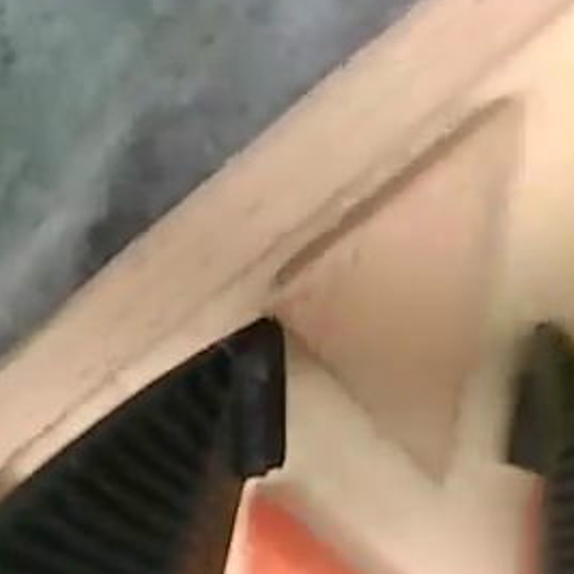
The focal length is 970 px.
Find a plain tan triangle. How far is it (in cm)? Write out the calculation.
Pixel: (381, 299)
Edges: (294, 259), (487, 293)
Span in the image = sqrt((487 - 294)**2 + (293 - 259)**2) = 196 px
True span ~ 2.4 cm
Depth = focal length * true span / span in the image = 970 * 2.4 / 196 = 11.9 cm
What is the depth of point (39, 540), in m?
0.085
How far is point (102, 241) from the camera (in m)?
0.118
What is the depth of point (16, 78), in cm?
11.3
